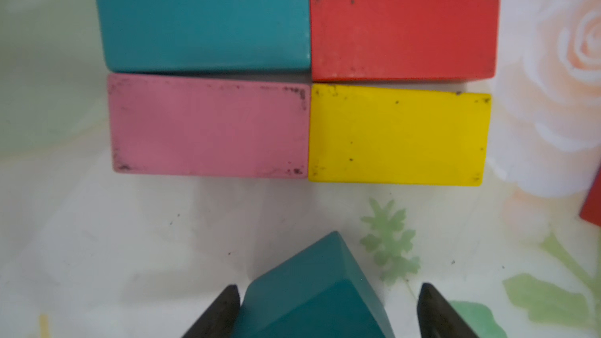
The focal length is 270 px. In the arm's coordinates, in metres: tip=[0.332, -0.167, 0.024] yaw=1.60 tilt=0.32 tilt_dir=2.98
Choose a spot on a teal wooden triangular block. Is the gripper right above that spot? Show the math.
Teal wooden triangular block: pixel (312, 312)
Going straight down, the gripper lands at: (332, 301)
Gap right in the picture ≈ -0.007 m
Gap up in the picture ≈ 0.011 m, ignoring height (the point only appears below the landing spot because of the viewpoint)
Picture right, in the arm's axes = (cos(yaw), sin(yaw)) = (cos(1.60), sin(1.60)) = (-0.029, 1.000)
Picture up, in the arm's axes = (-sin(yaw), cos(yaw)) = (-1.000, -0.029)
Move = gap right × picture right + gap up × picture up = -0.007 × (-0.029, 1.000) + 0.011 × (-1.000, -0.029) = (-0.011, -0.007) m
New position = tip + move = (0.332, -0.167) + (-0.011, -0.007) = (0.321, -0.174) m
Distance to move = √((-0.011)² + (-0.007)²) = 0.013 m
Lined up (within 0.02 m)? 0.013 < 0.02, so yes
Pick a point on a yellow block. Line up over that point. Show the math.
Yellow block: pixel (386, 135)
Going straight down, the gripper lands at: (332, 301)
Gap right in the picture ≈ 0.018 m
Gap up in the picture ≈ 0.056 m
Picture right, in the arm's axes = (cos(yaw), sin(yaw)) = (cos(1.60), sin(1.60)) = (-0.029, 1.000)
Picture up, in the arm's axes = (-sin(yaw), cos(yaw)) = (-1.000, -0.029)
Move = gap right × picture right + gap up × picture up = 0.018 × (-0.029, 1.000) + 0.056 × (-1.000, -0.029) = (-0.057, 0.016) m
New position = tip + move = (0.332, -0.167) + (-0.057, 0.016) = (0.275, -0.151) m
Distance to move = √((-0.057)² + 0.016²) = 0.059 m
Lined up before the move (within 0.02 m)? 0.059 ≥ 0.02, so no
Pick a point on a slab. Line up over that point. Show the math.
Slab: pixel (195, 127)
Going straight down, the gripper lands at: (332, 301)
Gap right in the picture ≈ -0.041 m
Gap up in the picture ≈ 0.058 m
Picture right, in the arm's axes = (cos(yaw), sin(yaw)) = (cos(1.60), sin(1.60)) = (-0.029, 1.000)
Picture up, in the arm's axes = (-sin(yaw), cos(yaw)) = (-1.000, -0.029)
Move = gap right × picture right + gap up × picture up = -0.041 × (-0.029, 1.000) + 0.058 × (-1.000, -0.029) = (-0.057, -0.043) m
New position = tip + move = (0.332, -0.167) + (-0.057, -0.043) = (0.275, -0.210) m
Distance to move = √((-0.057)² + (-0.043)²) = 0.071 m
Lined up before the move (within 0.02 m)? 0.071 ≥ 0.02, so no
